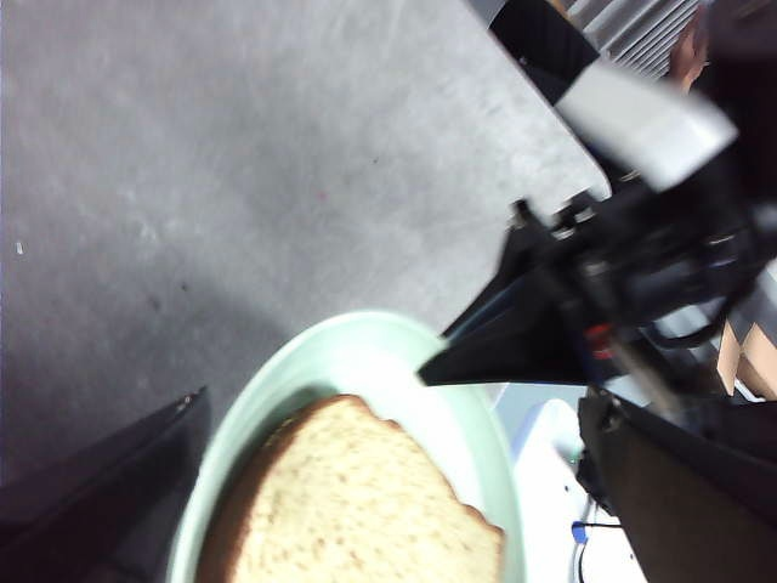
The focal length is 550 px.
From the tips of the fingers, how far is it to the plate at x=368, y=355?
9.6 cm.
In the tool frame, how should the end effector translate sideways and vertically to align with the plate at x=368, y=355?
1.2 cm to the left and 3.2 cm down.
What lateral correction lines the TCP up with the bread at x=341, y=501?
1.7 cm to the left.
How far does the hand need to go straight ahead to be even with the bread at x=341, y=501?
1.8 cm.
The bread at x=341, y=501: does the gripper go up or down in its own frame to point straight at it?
Down.
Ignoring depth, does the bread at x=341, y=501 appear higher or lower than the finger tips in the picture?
Lower.
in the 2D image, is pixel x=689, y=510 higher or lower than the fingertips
Lower.
